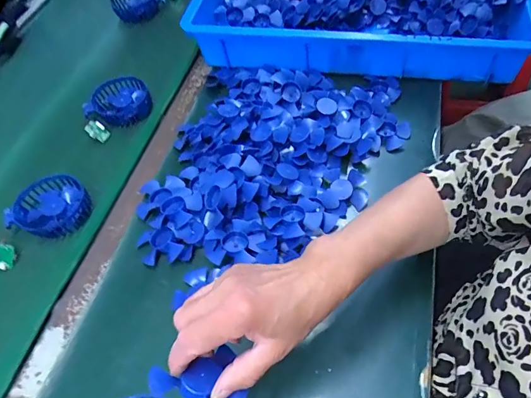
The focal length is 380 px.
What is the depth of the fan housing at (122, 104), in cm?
61.6
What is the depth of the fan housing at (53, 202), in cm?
51.3
